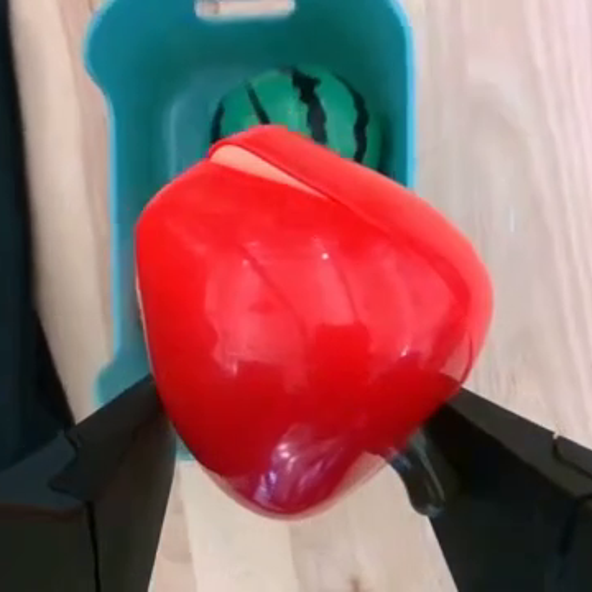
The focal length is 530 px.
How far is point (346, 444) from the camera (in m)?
0.076
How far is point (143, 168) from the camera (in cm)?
21.2
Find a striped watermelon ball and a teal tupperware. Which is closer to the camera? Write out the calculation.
Striped watermelon ball: pixel (303, 97), depth ≈ 16.3 cm
Teal tupperware: pixel (166, 56), depth ≈ 19.0 cm
Comparison: 16.3 < 19.0
Closer to the camera: striped watermelon ball
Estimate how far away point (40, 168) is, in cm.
23.8
